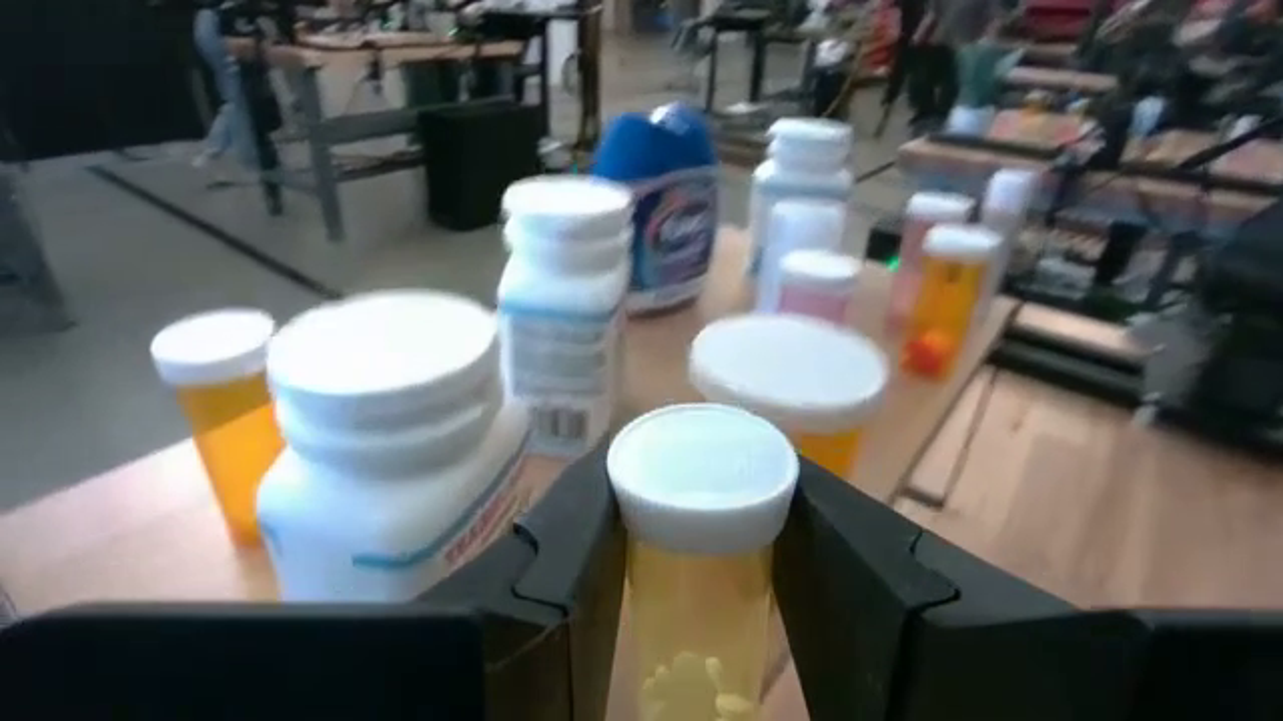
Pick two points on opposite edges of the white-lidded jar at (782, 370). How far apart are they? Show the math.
Actual span ≈ 4.4 cm
Opposite edges: (702, 330), (870, 415)
Span in pixels = √((870 − 702)² + (415 − 330)²) = 188 px
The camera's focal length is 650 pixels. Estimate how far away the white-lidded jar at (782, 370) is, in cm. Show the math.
Distance from the camera = focal length × actual span / span in pixels = 650 × 4.4 / 188 = 15.2 cm
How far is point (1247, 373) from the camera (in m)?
0.50
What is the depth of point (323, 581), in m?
0.10
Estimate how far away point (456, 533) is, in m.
0.11
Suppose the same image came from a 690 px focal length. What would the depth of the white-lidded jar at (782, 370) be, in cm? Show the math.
Distance from the camera = focal length × actual span / span in pixels = 690 × 4.4 / 188 = 16.1 cm
